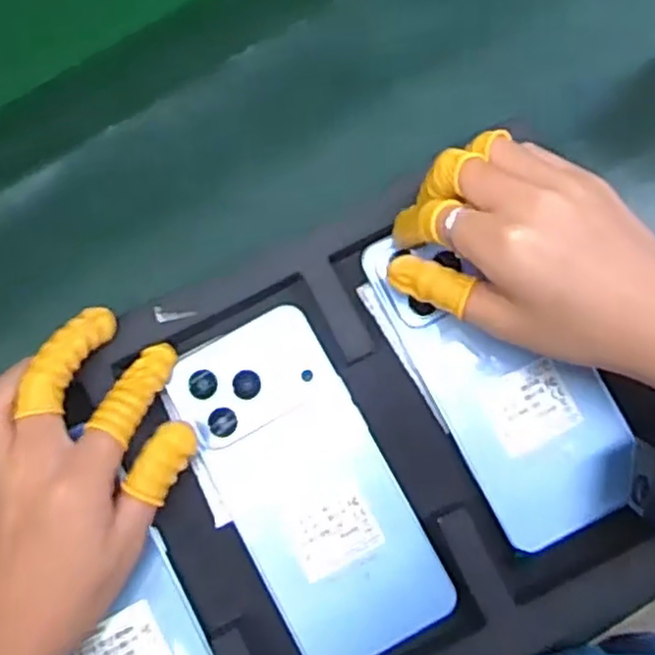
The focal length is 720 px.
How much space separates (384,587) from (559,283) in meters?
0.163

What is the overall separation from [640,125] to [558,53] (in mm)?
60

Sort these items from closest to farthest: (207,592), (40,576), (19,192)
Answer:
1. (40,576)
2. (207,592)
3. (19,192)

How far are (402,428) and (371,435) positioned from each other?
15mm

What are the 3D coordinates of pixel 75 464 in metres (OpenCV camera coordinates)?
(-0.104, 0.057, 0.296)

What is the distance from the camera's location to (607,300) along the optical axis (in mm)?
282

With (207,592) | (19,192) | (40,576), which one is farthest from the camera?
(19,192)

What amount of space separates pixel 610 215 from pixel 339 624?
8.56 inches

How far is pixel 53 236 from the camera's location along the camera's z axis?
397 mm

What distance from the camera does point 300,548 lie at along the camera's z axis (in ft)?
1.112

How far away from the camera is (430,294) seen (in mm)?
314

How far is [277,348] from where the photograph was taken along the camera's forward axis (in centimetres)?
35.3

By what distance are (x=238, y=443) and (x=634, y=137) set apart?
26.5 centimetres

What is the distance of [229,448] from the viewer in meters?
0.344

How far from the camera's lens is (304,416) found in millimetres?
347

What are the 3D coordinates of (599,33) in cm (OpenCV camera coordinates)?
(14.9, -16.1, 39.3)

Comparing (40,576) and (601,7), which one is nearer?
(40,576)

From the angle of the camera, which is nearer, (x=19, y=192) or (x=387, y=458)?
(x=387, y=458)

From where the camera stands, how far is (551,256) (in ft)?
0.911

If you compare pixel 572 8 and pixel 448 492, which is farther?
pixel 572 8

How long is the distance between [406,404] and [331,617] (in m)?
0.105

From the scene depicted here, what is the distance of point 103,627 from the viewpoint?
13.21 inches

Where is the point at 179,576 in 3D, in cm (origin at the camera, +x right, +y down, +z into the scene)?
(-7.0, 11.7, 34.0)
